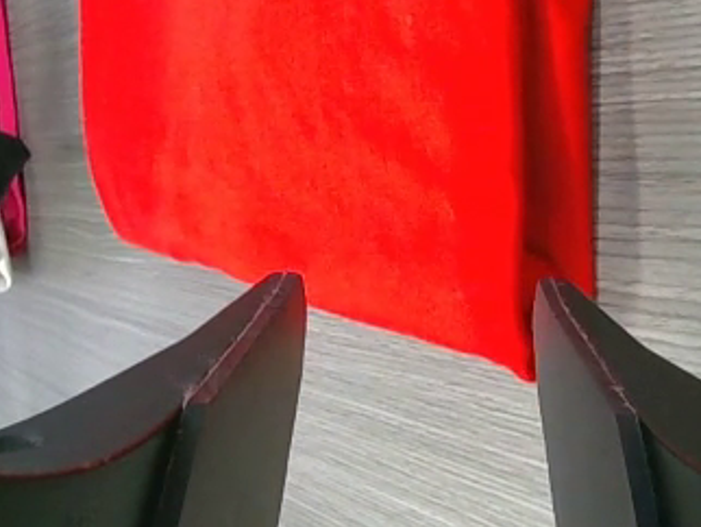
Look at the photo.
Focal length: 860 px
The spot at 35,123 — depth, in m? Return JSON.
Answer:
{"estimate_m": 0.528}
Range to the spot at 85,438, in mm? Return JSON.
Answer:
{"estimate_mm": 79}
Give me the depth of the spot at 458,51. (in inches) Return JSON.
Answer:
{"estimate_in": 7.7}
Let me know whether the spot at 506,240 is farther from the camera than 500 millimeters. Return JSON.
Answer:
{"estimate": false}
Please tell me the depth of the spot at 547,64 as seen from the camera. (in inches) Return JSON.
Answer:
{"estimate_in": 7.6}
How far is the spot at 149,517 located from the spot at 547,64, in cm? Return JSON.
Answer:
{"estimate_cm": 15.0}
